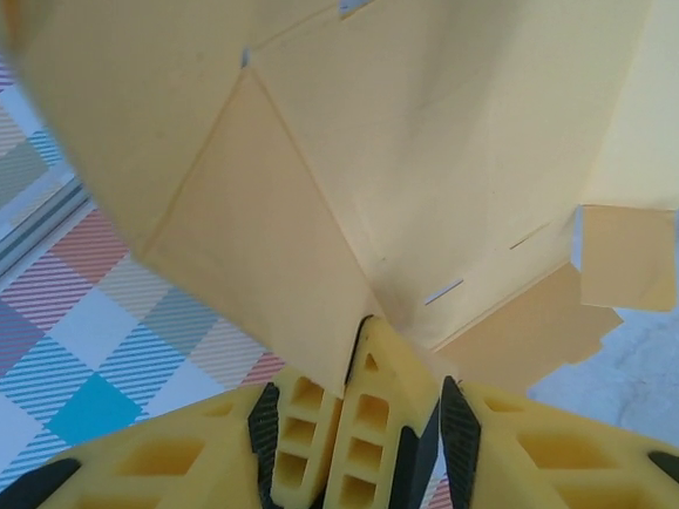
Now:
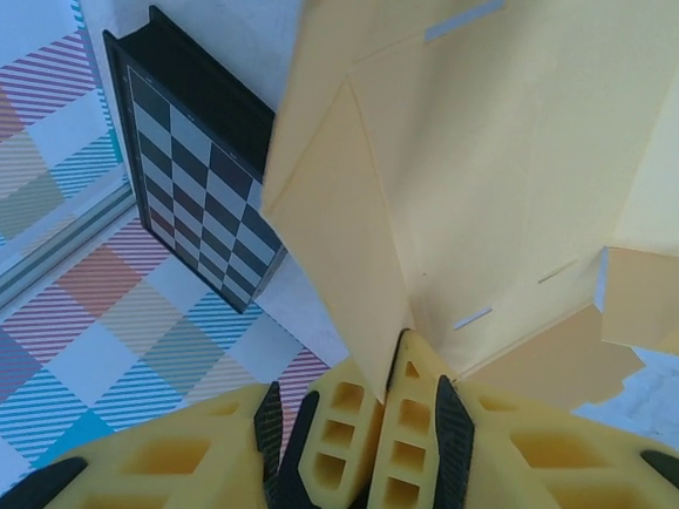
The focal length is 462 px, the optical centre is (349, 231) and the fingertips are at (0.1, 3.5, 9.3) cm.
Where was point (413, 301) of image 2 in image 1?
[375, 286]
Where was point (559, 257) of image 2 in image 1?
[530, 221]
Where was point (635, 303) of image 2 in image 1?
[618, 264]
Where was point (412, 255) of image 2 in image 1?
[366, 242]
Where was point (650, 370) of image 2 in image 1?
[634, 324]
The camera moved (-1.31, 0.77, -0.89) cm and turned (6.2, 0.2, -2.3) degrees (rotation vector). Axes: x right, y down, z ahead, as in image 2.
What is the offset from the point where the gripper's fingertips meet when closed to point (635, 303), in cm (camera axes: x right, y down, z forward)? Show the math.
Match in image 1: (618, 264)
Lens distortion: small
Without the rotation = (618, 264) rotated by (-6.2, -0.2, 2.3) degrees = (617, 326)
Disparity in y = 326 − 303 = 23 px
Pixels from centre = 326 − 231 = 95 px
Depth = (focal length × move down − pixels from centre × move ahead) ÷ disparity = (462 × 0.77 − 95 × (-0.89)) ÷ 23 = (355.74 − (-84.55)) ÷ 23 = 440.29 ÷ 23 = 19.1 cm
Right of the camera = (x − centre x) × depth ÷ focal length = (635 − 349) × 19.1 ÷ 462 = 11.8 cm
Down from the camera = (y − centre y) × depth ÷ focal length = (303 − 231) × 19.1 ÷ 462 = 3.0 cm
Offset = (right, down, depth) − fingertips = (11.8, 3.0, 19.1) − (0.1, 3.5, 9.3) = (11.7, -0.5, 9.8) cm
Between the fingers? no
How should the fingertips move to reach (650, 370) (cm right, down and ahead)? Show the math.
Match in image 1: (634, 324)
Lens distortion: small
Without the rotation = (634, 324) rotated by (-6.2, -0.2, 2.3) degrees = (635, 389)
Disparity in y = 389 − 370 = 19 px
Pixels from centre = 389 − 231 = 158 px
Depth = (focal length × move down − pixels from centre × move ahead) ÷ disparity = (462 × 0.77 − 158 × (-0.89)) ÷ 19 = (355.74 − (-140.62)) ÷ 19 = 496.36 ÷ 19 = 26.1 cm
Right of the camera ≈ 17.1 cm
Down from the camera ≈ 8.0 cm
Offset = (right, down, depth) − fingertips = (17.1, 8.0, 26.1) − (0.1, 3.5, 9.3) = (17.0, 4.5, 16.8) cm
Between the fingers? no
